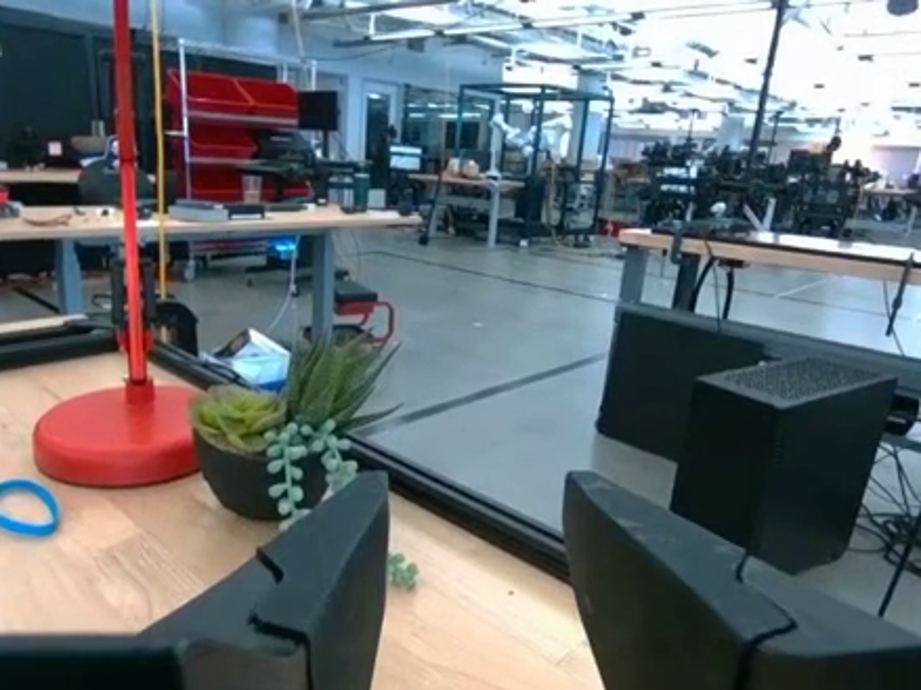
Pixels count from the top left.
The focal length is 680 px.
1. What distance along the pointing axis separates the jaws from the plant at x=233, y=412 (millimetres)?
301 mm
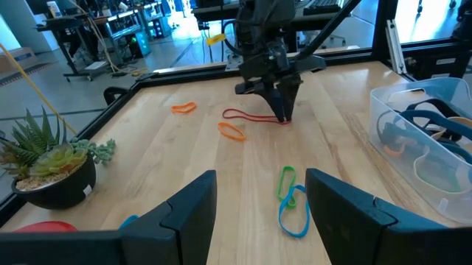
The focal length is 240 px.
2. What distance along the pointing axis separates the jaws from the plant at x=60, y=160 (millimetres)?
192 mm
